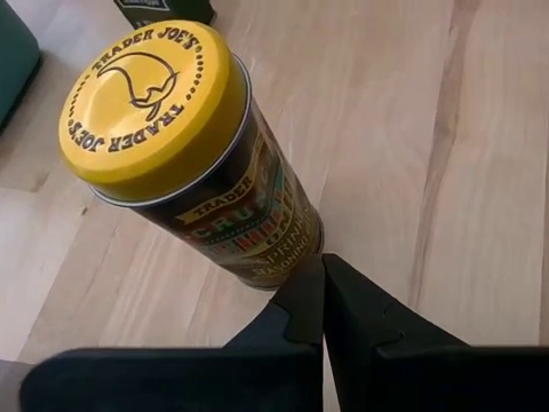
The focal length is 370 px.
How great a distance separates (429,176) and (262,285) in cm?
9.1

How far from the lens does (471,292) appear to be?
14.4 centimetres

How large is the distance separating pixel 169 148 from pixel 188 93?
0.52 inches

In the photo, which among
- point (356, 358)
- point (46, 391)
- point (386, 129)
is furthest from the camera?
point (386, 129)

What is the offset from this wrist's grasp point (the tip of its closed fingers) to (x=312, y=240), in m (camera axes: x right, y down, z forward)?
(0.004, -0.005, 0.048)

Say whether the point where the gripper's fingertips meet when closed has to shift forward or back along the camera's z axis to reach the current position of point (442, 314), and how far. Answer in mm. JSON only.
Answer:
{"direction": "forward", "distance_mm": 35}

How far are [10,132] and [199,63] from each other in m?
0.268

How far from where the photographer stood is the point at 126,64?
0.302ft

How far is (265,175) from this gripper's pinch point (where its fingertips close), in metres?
0.032

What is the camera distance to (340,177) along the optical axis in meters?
0.183

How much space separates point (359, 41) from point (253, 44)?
0.069 meters

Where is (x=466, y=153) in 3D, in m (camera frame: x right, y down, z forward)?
(0.088, -0.024, 0.168)

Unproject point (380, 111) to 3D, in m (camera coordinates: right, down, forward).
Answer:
(0.055, -0.049, 0.191)

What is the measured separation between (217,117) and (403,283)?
0.111 m

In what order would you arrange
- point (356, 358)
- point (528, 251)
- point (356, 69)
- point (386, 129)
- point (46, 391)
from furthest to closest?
1. point (356, 69)
2. point (386, 129)
3. point (528, 251)
4. point (356, 358)
5. point (46, 391)

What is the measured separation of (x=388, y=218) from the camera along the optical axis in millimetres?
167

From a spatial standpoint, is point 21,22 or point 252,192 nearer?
point 252,192

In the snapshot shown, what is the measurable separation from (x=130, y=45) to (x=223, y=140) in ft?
0.126

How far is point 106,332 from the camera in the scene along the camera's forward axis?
187 millimetres

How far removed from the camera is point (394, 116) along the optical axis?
0.615 feet

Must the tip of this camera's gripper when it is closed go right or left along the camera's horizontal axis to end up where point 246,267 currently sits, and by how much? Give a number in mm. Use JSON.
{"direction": "left", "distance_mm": 22}

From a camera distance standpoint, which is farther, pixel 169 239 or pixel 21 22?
pixel 21 22

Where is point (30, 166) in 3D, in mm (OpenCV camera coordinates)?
(-169, -27, 258)

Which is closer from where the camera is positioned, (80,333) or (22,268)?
(80,333)

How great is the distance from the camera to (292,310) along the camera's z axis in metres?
0.069

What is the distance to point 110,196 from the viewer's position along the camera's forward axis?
87mm

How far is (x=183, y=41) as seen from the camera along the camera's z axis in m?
0.089
